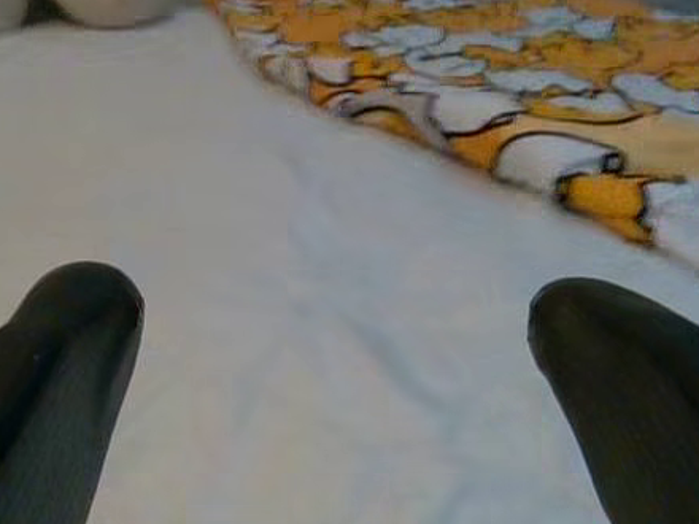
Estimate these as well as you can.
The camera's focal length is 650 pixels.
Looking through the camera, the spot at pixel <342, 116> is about 27 inches away.
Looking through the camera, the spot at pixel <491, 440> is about 13 inches away.
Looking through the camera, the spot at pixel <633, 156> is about 21 inches away.
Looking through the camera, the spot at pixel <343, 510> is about 11 inches away.
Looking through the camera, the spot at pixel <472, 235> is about 19 inches away.
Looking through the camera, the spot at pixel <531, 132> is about 22 inches away.
